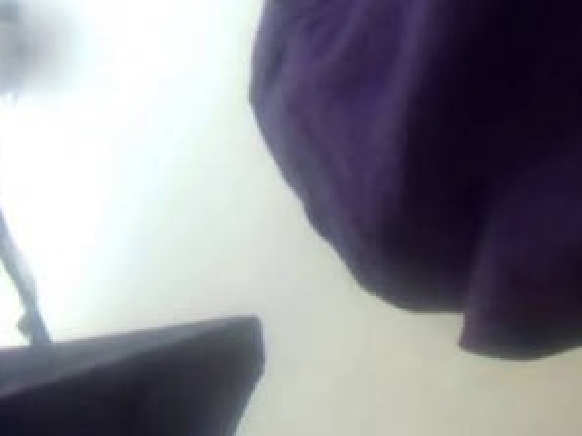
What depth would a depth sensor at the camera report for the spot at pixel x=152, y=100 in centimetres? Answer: 28.8 centimetres
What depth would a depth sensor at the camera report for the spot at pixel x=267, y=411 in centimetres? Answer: 23.3 centimetres
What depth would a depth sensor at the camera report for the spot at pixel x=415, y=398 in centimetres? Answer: 18.6 centimetres
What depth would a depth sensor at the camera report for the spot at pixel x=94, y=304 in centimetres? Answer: 32.8 centimetres
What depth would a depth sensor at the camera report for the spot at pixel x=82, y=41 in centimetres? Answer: 34.6 centimetres
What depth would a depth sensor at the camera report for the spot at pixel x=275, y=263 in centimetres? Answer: 22.8 centimetres
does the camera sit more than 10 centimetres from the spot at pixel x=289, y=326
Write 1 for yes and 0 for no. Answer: 1
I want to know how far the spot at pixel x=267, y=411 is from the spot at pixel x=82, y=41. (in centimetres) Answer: 22.4 centimetres
